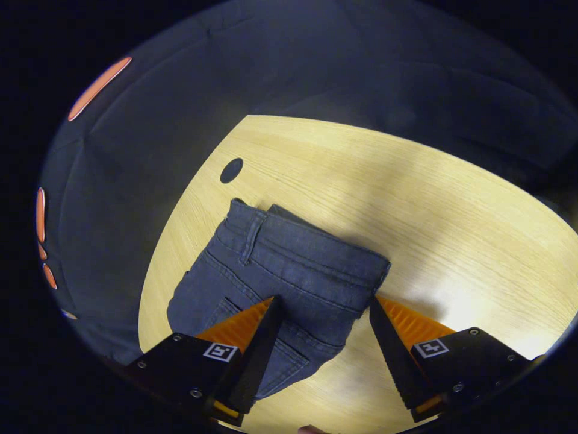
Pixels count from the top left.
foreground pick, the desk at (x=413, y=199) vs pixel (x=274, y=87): the desk at (x=413, y=199)
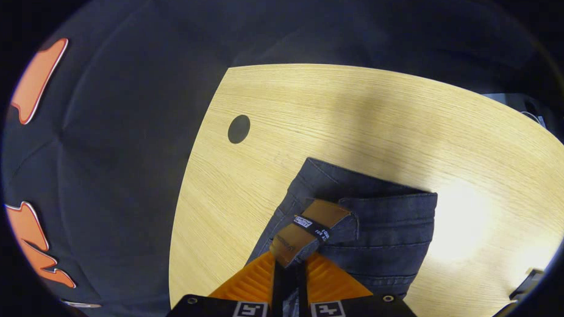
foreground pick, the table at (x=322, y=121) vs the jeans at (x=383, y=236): the jeans
